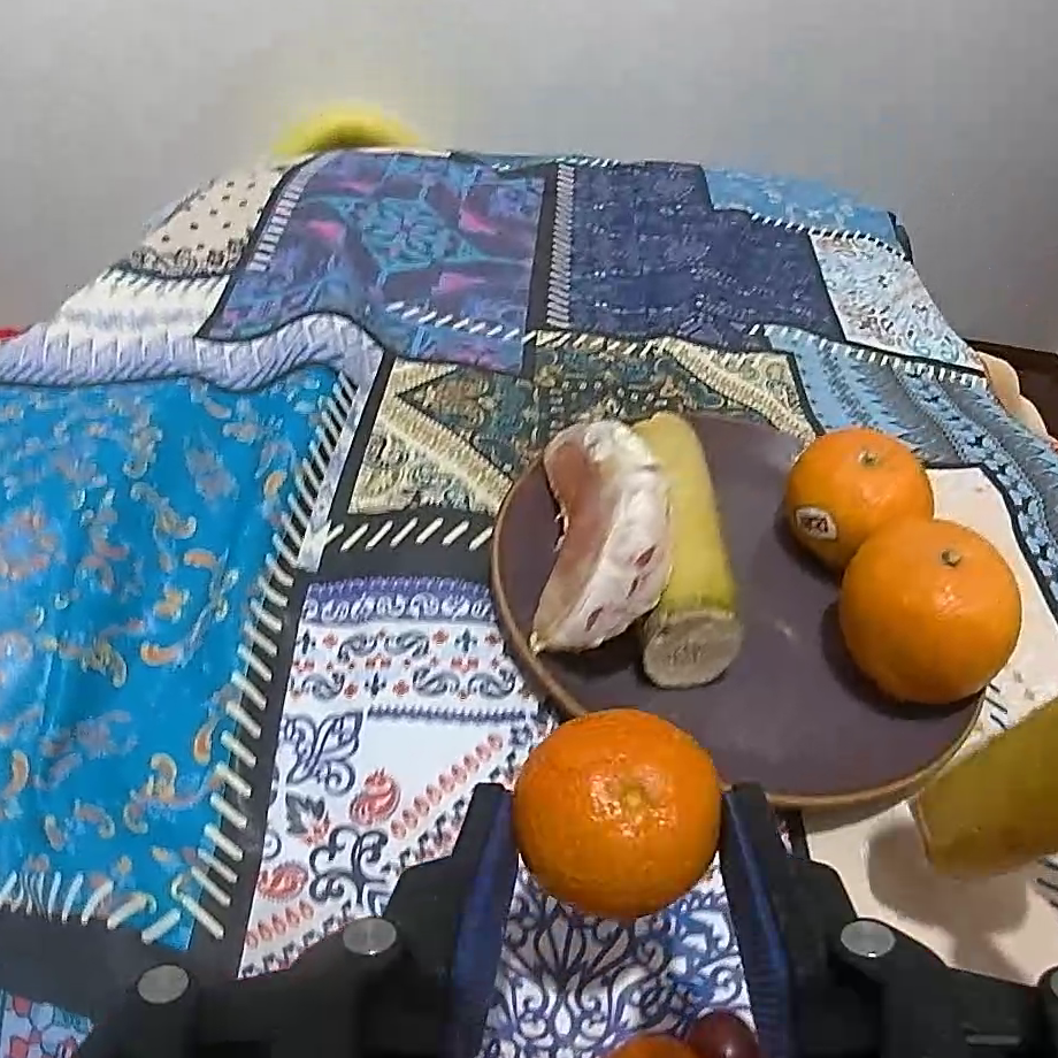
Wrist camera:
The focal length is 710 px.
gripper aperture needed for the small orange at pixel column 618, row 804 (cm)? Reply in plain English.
To fit around the small orange at pixel column 618, row 804, the fingers should spread 3.5 cm.
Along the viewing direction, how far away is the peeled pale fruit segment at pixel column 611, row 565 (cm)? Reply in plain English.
The peeled pale fruit segment at pixel column 611, row 565 has a depth from the camera of 20.5 cm.
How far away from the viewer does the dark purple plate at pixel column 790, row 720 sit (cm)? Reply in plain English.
The dark purple plate at pixel column 790, row 720 sits 23.5 cm from the camera.
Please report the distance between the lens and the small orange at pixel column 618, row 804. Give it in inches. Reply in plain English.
Along the camera's viewing axis, the small orange at pixel column 618, row 804 is 4.3 in out.
